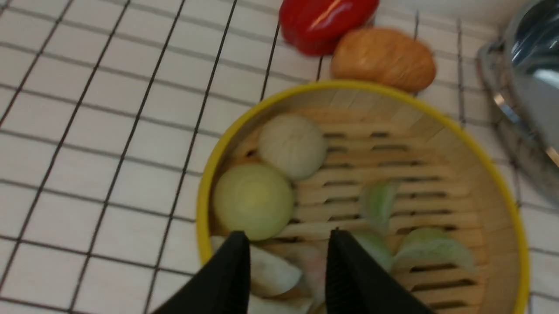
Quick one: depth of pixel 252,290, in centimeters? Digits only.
24.5
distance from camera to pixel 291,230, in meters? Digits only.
0.284
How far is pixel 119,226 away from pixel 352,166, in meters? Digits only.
0.184
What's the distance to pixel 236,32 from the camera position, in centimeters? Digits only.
38.4
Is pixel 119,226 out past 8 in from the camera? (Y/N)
Y
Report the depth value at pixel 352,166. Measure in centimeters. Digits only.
32.2
